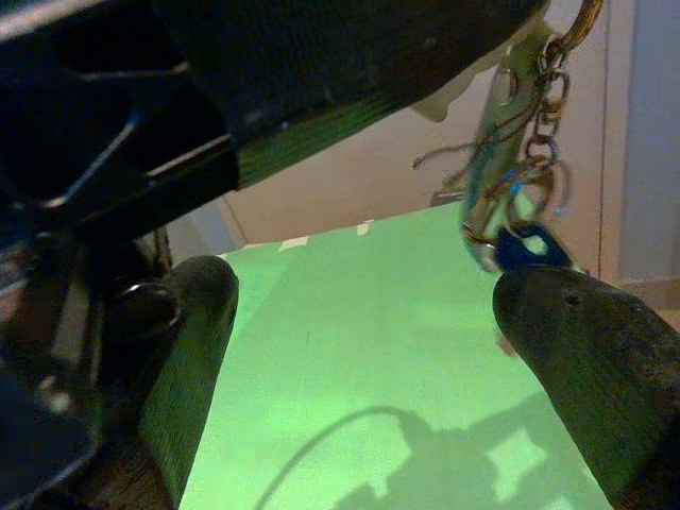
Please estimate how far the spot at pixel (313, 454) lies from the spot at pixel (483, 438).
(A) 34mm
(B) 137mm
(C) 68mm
B

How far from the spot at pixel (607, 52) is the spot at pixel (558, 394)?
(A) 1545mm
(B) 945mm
B

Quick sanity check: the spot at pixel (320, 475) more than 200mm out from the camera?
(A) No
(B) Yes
B

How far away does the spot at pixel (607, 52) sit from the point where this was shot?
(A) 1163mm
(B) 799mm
B

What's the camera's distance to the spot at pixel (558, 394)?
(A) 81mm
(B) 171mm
A

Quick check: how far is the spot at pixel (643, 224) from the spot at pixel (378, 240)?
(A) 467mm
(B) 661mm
B

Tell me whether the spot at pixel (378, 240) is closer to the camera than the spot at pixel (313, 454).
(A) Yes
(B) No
B

